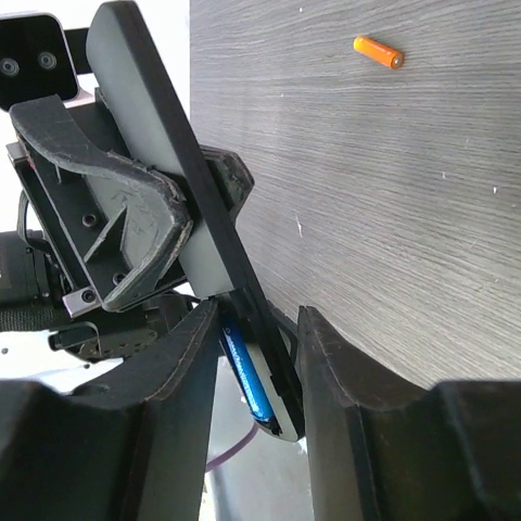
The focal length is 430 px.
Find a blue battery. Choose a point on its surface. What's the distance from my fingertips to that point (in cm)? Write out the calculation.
Where the fingertips would meet: pixel (258, 311), depth ≈ 14.9 cm
Blue battery: pixel (254, 390), depth ≈ 13.7 cm
Ahead = object depth − fingertip depth = 13.7 − 14.9 = -1.2 cm
Right of the fingertips ≈ -0.1 cm
Down from the fingertips ≈ 2.4 cm
Distance = √(ahead² + right² + down²) = √((-1.2)² + (-0.1)² + 2.4²) = 2.7 cm
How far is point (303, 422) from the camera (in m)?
0.097
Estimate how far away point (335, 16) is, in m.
0.322
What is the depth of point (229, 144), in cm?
51.7
